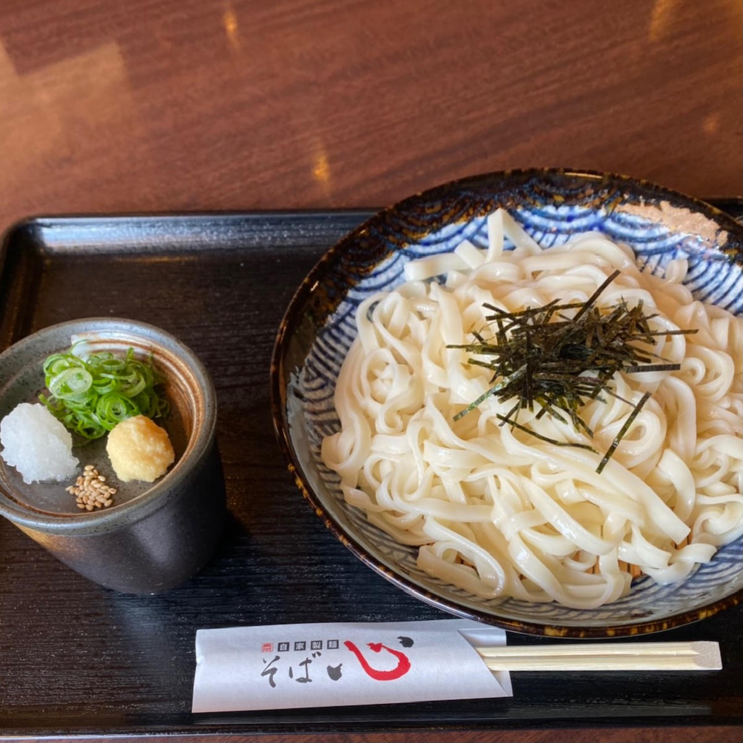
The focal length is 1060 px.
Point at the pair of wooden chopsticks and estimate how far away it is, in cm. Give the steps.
Position in the image: (604, 657)
Opposite edges: (482, 655), (717, 655)
Size in the image = 717 − 482 = 235 px
True size ≈ 8.7 cm
Depth = focal length × true size / size in the image = 1060 × 8.7 / 235 = 39.2 cm
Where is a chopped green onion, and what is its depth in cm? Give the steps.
Position in the image: (101, 390)
Opposite edges: (40, 394), (166, 400)
Size in the image = √((166 − 40)² + (400 − 394)²) = 126 px
True size ≈ 4.9 cm
Depth = focal length × true size / size in the image = 1060 × 4.9 / 126 = 41.2 cm
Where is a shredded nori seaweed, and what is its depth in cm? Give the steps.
Position in the image: (565, 360)
Opposite edges: (447, 346), (695, 330)
Size in the image = √((695 − 447)² + (346 − 330)²) = 249 px
True size ≈ 10.0 cm
Depth = focal length × true size / size in the image = 1060 × 10.0 / 249 = 42.6 cm
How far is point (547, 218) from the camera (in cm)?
50.7
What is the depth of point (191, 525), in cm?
40.3
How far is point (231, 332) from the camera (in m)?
0.509
